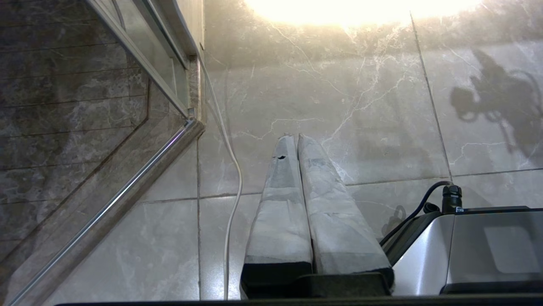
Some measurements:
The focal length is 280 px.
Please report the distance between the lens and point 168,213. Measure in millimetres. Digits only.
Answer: 610
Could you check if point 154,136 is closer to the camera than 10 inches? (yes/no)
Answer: no
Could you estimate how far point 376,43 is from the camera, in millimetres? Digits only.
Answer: 718
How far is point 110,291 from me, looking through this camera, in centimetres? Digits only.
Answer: 57.1
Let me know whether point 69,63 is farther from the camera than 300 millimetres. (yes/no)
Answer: yes
